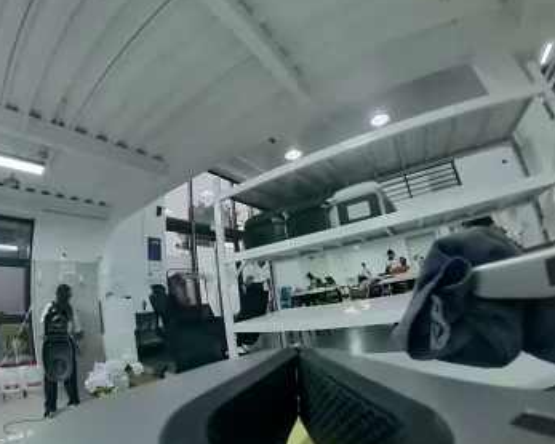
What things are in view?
There are white shelves with bins, a dark cloth, black chairs, pale flowers, ceiling lights, a gripper and several people.
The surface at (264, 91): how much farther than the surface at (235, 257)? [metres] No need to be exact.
0.7 meters
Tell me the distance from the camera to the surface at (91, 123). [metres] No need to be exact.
2.0 meters
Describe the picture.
A tilted wide-angle view from a gripper shows a bright indoor workspace with white shelving, a dark cloth at the right, and people in the background.
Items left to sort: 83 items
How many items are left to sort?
83 items
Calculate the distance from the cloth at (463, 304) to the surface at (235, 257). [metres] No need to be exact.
1.4 meters
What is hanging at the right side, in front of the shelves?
It is a dark blue-grey cloth.
